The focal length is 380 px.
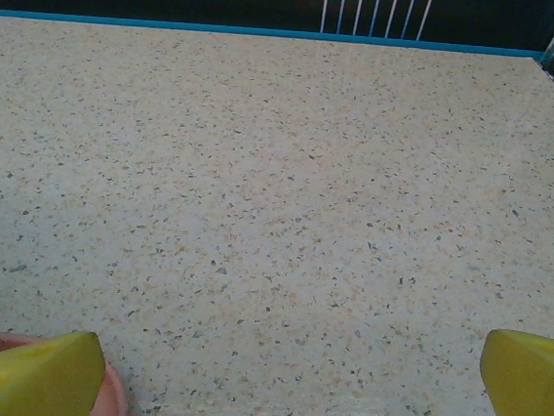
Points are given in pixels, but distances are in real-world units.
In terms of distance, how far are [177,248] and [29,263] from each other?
0.240 ft

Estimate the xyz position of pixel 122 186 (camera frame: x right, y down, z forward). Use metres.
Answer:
(-0.094, -0.013, 0.235)

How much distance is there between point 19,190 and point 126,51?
0.591 ft

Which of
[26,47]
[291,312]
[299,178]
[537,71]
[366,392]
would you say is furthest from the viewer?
[537,71]

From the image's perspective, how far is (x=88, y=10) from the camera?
42.0 cm

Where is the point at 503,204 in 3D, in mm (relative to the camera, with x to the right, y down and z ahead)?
(148, -2, 244)

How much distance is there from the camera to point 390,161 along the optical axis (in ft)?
0.873

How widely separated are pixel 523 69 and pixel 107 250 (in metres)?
0.412

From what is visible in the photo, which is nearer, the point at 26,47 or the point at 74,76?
the point at 74,76

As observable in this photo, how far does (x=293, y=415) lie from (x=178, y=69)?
0.938 feet

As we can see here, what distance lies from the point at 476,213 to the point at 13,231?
10.65 inches

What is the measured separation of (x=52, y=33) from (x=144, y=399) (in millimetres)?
356

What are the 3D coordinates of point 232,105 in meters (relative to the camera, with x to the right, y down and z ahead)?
(-0.034, -0.080, 0.299)

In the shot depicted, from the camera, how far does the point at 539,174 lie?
267 millimetres

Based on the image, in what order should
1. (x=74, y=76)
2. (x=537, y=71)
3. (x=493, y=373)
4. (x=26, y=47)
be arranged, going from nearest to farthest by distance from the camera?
(x=493, y=373)
(x=74, y=76)
(x=26, y=47)
(x=537, y=71)

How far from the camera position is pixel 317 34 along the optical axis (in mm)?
422

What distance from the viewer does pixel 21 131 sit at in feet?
0.866

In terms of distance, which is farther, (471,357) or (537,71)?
(537,71)

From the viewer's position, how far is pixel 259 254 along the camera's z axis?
20.7cm

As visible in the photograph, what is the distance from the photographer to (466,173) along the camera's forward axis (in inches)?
10.35

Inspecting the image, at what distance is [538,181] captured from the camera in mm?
262

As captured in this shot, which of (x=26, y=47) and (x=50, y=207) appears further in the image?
(x=26, y=47)

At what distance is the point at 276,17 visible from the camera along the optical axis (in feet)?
1.373
